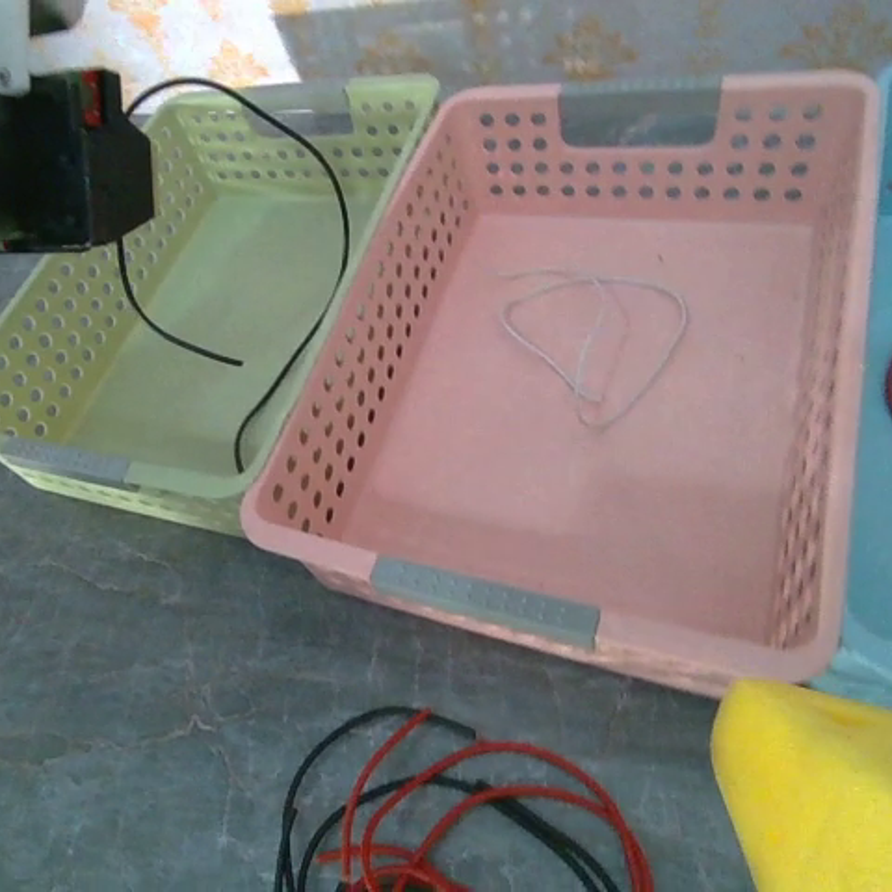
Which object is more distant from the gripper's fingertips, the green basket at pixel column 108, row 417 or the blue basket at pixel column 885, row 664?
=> the green basket
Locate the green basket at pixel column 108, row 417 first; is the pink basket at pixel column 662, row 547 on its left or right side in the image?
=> right
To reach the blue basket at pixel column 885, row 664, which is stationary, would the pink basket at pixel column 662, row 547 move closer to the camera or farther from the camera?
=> closer
